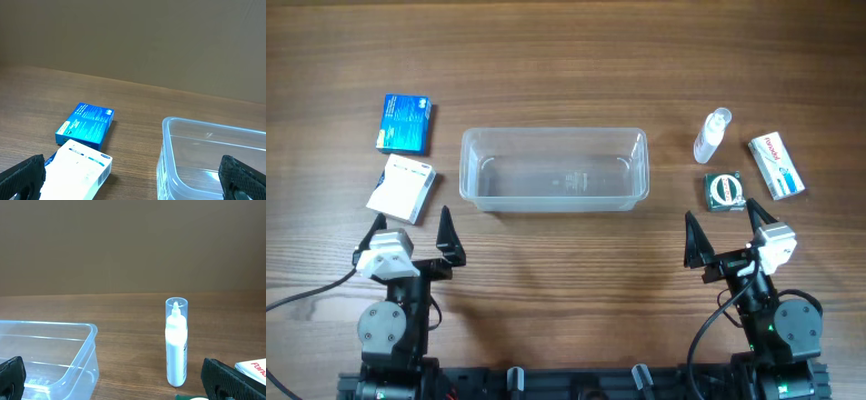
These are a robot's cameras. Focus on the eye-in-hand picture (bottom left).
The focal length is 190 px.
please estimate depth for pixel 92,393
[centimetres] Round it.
The camera is 30 centimetres from pixel 92,393.
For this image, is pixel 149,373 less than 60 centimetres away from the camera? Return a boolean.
True
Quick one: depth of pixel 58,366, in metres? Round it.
Somewhere near 0.36 metres.
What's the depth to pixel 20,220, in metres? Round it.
0.60 metres, roughly.
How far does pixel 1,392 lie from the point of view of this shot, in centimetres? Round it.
About 7 centimetres.
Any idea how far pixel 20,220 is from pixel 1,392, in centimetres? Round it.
Straight line: 70 centimetres.
